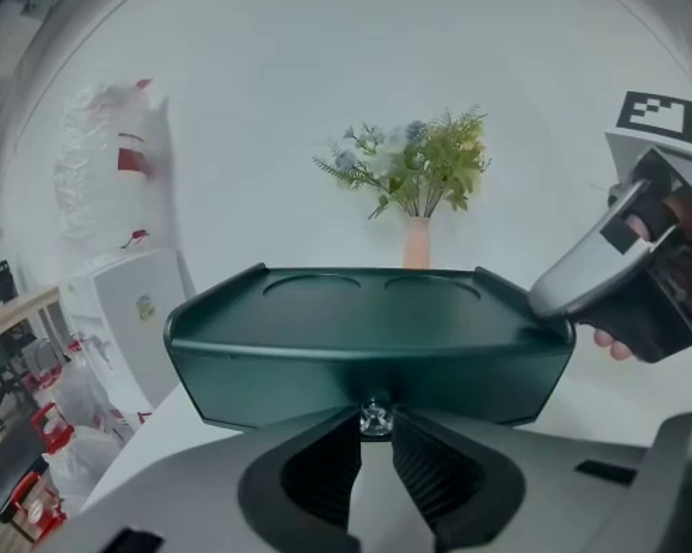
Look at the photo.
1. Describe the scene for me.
A gripper is at a dark green box-like object with a small shiny knob on its front, against a plain white wall. Another handheld device with a black-and-white marker reaches in from the right. On the left there are white plastic-wrapped items, a white cabinet-like unit and some bags with red parts.
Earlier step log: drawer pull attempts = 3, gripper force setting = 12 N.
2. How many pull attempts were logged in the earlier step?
The log shows 3 pull attempts.
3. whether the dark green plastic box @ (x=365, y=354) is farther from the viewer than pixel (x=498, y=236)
no
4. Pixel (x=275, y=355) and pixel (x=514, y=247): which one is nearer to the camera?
pixel (x=275, y=355)
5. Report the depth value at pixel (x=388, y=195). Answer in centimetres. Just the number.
39.3
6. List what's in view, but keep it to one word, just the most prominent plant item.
Flowers
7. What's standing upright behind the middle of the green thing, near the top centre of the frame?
It's a pinkish vase holding green leaves and pale flowers.
